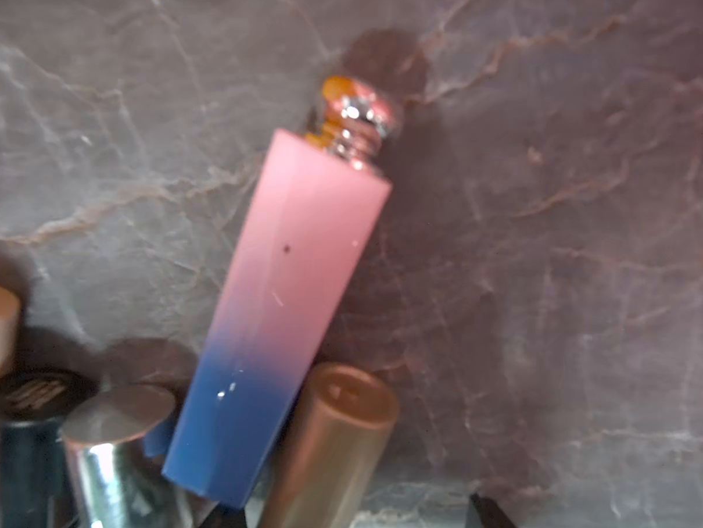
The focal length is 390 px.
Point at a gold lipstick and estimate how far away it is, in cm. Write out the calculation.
Pixel: (332, 445)
Opposite edges: (270, 488), (351, 522)
Size in the image = √((351 - 270)² + (522 - 488)²) = 88 px
Physical size ≈ 1.9 cm
Distance = focal length × physical size / size in the image = 390 × 1.9 / 88 = 8.4 cm
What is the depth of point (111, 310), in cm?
9.5
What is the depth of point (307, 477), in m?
0.08
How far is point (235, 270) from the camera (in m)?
0.07
